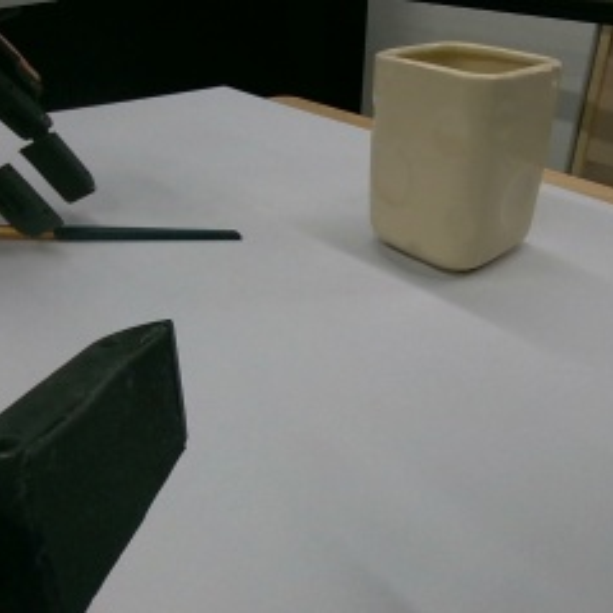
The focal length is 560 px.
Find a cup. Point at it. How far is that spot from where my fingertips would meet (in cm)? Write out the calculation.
Where the fingertips would meet: at (433, 338), depth ≈ 11.2 cm
Cup: at (463, 95), depth ≈ 25.6 cm
Forward = object depth - fingertip depth = 25.6 - 11.2 = 14.4 cm
Right of the fingertips ≈ 2.5 cm
Down from the fingertips ≈ -10.4 cm
Straight-line distance = sqrt(forward^2 + right^2 + down^2) = sqrt(14.4^2 + 2.5^2 + (-10.4)^2) = 17.9 cm
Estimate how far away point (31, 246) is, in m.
0.319
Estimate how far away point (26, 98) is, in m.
0.319
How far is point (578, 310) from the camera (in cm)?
28.8
